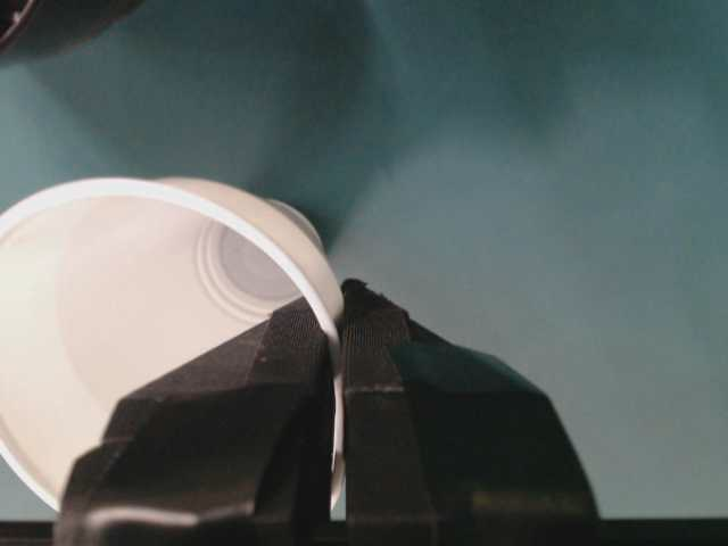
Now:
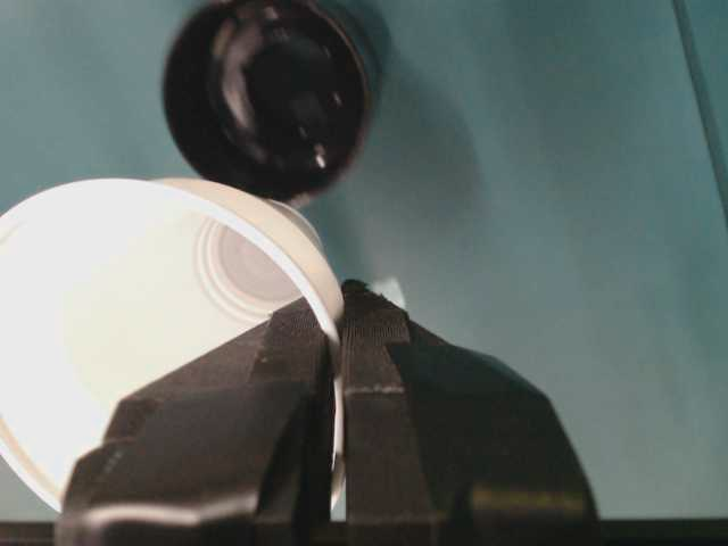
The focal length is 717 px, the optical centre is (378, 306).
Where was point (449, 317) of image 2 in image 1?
[360, 273]
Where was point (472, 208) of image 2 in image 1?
[372, 76]
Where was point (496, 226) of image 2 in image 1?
[417, 105]
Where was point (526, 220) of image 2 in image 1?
[467, 88]
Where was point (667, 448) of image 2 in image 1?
out of view
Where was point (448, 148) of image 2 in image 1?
out of view
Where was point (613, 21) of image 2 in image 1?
out of view
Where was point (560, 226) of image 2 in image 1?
[528, 94]
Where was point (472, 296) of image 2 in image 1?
[392, 232]
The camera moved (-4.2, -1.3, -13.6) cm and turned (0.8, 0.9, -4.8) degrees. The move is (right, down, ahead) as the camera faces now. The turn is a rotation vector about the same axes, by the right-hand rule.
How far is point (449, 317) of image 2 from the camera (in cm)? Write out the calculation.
Match in image 1: (360, 273)
Lens distortion: small
Without the rotation = (360, 273) rotated by (-0.8, -0.9, 4.8) degrees = (351, 281)
Shift in x = 351 - 449 = -98 px
Pixels from centre = 351 - 378 = -27 px
Depth = (focal length * move right - pixels from centre * move ahead) / shift = (717 * (-4.2) - (-27) * (-13.6)) / (-98) = (-3011.4 - 367.2) / (-98) = -3378.6 / (-98) = 34.5 cm
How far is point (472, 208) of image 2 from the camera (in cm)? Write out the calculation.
Match in image 1: (372, 76)
Lens distortion: small
Without the rotation = (372, 76) rotated by (-0.8, -0.9, 4.8) degrees = (380, 87)
Shift in y = 87 - 208 = -121 px
Pixels from centre = 87 - 306 = -219 px
Depth = (focal length * move down - pixels from centre * move ahead) / shift = (717 * (-1.3) - (-219) * (-13.6)) / (-121) = (-932.1 - 2978.4) / (-121) = -3910.5 / (-121) = 32.3 cm
